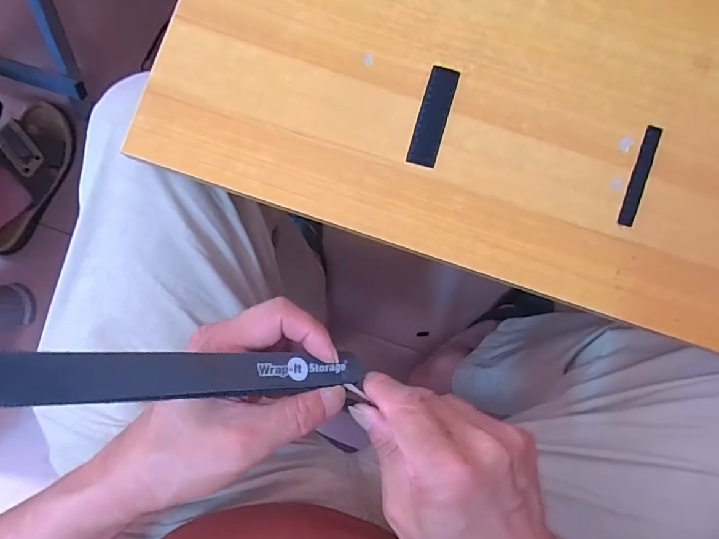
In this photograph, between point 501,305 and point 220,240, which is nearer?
point 220,240

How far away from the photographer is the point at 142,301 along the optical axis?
1.069ft

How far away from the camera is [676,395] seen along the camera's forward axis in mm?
338

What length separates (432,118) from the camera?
12.01 inches

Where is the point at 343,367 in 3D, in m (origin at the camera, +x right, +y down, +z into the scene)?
(-0.009, 0.058, 0.267)

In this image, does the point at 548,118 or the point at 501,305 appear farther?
the point at 501,305

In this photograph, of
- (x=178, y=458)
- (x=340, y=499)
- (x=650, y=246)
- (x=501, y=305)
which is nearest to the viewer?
(x=178, y=458)

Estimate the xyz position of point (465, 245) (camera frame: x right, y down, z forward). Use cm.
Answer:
(7.0, -1.6, 29.8)

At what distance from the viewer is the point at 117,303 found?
0.323 metres

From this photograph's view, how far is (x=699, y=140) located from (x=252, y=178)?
11.83 inches

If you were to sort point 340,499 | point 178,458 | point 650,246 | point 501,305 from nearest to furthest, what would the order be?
1. point 178,458
2. point 650,246
3. point 340,499
4. point 501,305

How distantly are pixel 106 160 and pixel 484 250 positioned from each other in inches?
10.64

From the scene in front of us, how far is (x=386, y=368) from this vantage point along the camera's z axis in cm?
82.2

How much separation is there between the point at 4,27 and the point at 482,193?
1072 mm

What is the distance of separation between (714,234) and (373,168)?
0.229m

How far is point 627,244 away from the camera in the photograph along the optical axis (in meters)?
0.299

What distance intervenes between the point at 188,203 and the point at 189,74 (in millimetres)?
87

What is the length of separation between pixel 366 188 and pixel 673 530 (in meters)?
0.329

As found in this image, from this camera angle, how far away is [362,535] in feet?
0.881

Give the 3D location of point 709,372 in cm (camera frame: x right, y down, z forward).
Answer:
(25.6, 7.5, 33.0)

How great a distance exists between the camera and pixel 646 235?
0.976ft

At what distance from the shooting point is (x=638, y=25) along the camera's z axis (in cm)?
31.1
